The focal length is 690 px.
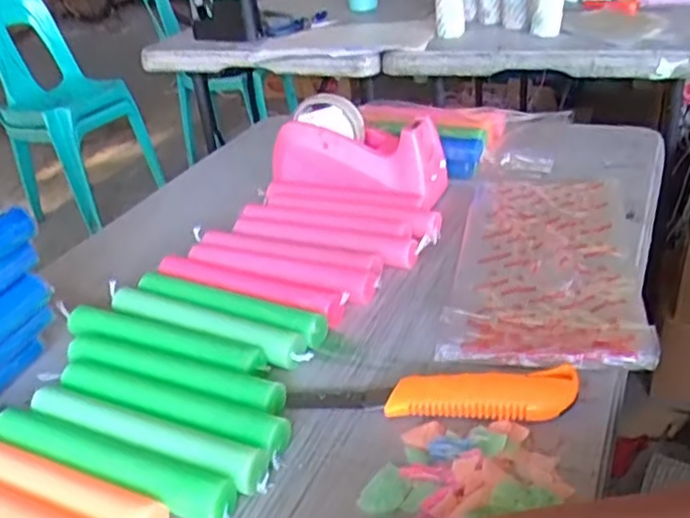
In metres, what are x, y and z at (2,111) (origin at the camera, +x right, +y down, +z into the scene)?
(-1.117, -0.479, 2.241)

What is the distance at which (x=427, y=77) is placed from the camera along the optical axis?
1.373 meters

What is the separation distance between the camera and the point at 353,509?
0.425 m

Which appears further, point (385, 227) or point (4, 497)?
point (385, 227)

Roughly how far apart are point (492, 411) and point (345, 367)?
0.126m

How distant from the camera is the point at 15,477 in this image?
0.450m

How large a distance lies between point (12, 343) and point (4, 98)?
199.9 centimetres

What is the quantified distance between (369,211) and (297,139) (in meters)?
0.124

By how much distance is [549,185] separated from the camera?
2.494 feet

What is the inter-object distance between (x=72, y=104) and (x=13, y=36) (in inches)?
11.42

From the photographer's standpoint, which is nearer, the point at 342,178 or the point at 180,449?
the point at 180,449

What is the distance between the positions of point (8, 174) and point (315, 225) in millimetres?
2049

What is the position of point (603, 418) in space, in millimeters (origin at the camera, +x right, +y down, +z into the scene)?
(177, 109, 472)

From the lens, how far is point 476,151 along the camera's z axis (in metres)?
0.777

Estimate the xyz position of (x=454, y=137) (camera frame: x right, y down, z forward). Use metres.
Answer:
(0.127, -0.139, 0.792)

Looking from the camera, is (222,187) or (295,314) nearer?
(295,314)

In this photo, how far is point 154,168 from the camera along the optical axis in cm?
241.0

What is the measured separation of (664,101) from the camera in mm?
1519

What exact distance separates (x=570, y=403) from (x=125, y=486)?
0.299 meters

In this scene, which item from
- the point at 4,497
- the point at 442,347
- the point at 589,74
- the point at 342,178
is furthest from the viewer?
the point at 589,74

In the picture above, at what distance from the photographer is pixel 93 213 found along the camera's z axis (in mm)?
2275

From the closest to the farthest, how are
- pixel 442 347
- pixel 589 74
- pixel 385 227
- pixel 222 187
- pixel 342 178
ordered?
pixel 442 347 → pixel 385 227 → pixel 342 178 → pixel 222 187 → pixel 589 74

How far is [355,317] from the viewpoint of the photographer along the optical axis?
59.3cm
